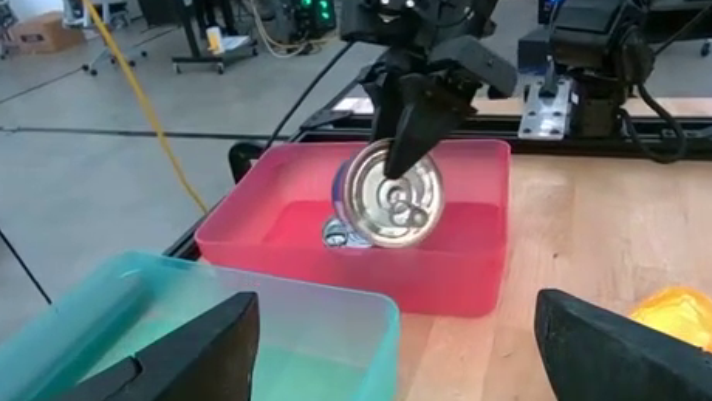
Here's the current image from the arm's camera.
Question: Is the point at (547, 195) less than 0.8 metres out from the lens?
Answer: yes

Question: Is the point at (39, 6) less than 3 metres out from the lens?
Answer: no

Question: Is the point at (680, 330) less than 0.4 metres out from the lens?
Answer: yes

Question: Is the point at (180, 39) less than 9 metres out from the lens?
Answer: yes

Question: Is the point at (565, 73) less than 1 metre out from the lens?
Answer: yes

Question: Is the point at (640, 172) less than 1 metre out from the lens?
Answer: yes

